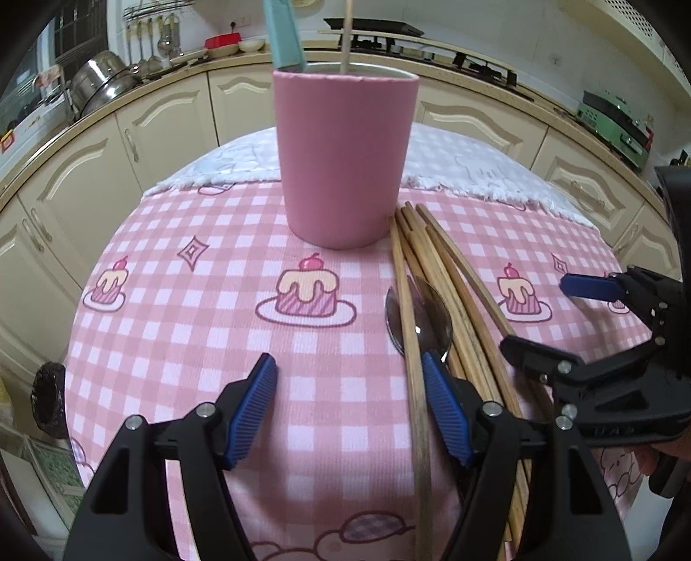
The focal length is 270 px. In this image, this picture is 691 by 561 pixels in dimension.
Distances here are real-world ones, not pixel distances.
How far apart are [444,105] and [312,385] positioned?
0.743 metres

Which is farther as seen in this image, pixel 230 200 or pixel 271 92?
pixel 271 92

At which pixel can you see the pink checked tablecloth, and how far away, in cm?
(180, 345), 12.4 cm

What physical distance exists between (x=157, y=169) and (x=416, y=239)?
1.071m

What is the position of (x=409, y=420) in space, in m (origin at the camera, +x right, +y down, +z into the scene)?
(0.029, 0.062, 0.113)

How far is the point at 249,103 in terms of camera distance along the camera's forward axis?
77.3 cm

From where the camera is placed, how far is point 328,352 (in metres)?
0.131

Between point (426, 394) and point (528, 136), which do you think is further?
point (528, 136)

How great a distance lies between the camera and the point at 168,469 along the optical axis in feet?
0.275

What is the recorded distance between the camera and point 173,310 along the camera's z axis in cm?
13.6

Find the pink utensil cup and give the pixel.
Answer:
(345, 160)

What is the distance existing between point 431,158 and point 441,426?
0.271 m

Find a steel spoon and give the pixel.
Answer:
(425, 320)

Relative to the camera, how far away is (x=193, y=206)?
194 millimetres

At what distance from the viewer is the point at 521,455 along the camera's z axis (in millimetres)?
58

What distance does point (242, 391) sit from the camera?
8.3 cm

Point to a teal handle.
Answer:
[283, 33]

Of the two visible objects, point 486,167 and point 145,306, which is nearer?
point 145,306

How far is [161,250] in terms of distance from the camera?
164 mm

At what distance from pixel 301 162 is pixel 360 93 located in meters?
0.051

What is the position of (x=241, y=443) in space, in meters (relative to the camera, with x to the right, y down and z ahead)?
(-0.033, 0.047, 0.066)
